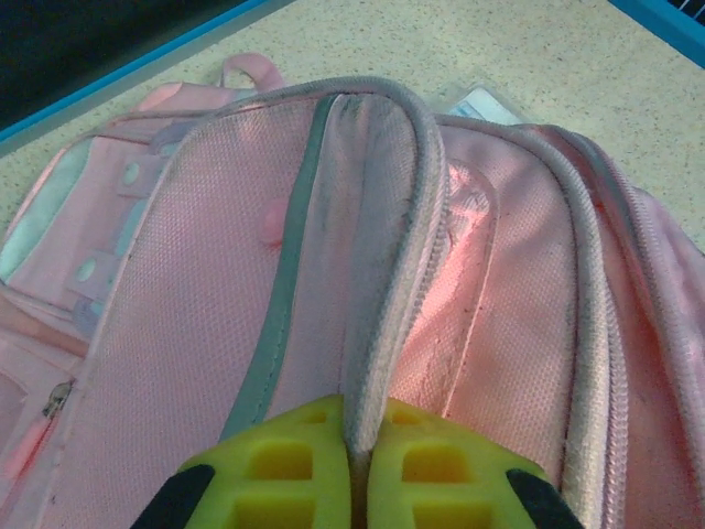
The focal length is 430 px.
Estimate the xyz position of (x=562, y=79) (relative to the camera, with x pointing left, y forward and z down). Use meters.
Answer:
(-0.210, 0.424, -0.184)

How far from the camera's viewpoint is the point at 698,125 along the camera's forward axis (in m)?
0.413

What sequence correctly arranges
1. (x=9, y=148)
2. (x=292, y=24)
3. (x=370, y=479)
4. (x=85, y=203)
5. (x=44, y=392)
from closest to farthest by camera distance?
(x=370, y=479) < (x=44, y=392) < (x=85, y=203) < (x=9, y=148) < (x=292, y=24)

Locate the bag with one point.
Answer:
(220, 309)

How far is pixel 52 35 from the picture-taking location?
0.356 metres

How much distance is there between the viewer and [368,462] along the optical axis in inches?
2.63

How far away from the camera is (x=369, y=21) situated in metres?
0.439

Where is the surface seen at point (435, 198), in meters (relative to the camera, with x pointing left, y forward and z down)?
(-0.018, 0.091, -0.014)

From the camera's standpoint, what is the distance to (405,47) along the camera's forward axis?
1.405ft

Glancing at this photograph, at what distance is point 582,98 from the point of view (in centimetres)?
41.7

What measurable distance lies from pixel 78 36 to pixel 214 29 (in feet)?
0.397

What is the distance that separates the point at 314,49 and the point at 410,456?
16.95 inches

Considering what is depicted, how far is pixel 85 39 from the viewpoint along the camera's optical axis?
0.376m

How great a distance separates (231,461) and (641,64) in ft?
1.786

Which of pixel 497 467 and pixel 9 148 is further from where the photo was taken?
pixel 9 148

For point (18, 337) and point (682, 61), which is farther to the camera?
point (682, 61)

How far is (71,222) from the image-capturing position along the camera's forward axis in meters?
0.284

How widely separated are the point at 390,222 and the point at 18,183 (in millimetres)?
384
